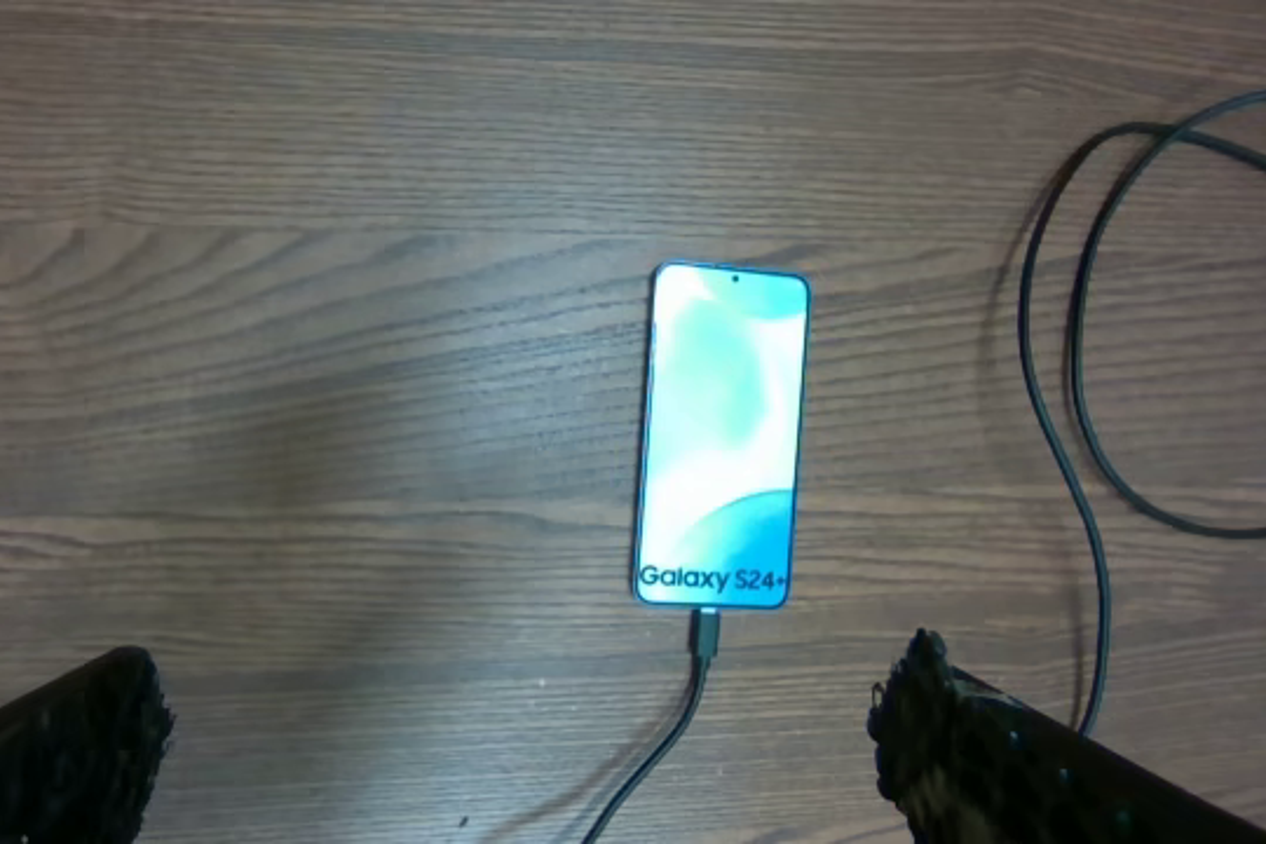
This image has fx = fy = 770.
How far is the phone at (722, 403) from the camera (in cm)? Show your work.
Actual size ≈ 15.6 cm
Edge pixels: (709, 605), (732, 268)
Apparent size = √((732 − 709)² + (605 − 268)²) = 338 px
Distance from the camera = focal length × actual size ÷ apparent size = 770 × 15.6 ÷ 338 = 35.5 cm
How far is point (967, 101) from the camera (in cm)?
37.9
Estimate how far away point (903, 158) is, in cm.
37.4
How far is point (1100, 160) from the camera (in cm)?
38.9
